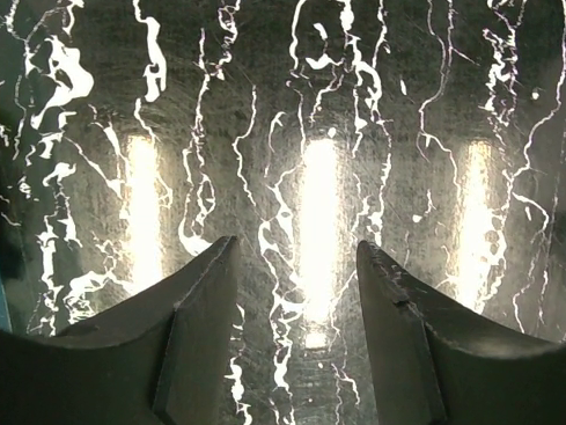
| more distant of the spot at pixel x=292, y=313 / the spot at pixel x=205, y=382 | spot at pixel x=292, y=313 |
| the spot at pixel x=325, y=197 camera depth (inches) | 12.6 |
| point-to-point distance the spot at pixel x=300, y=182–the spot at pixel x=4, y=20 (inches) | 8.3 |
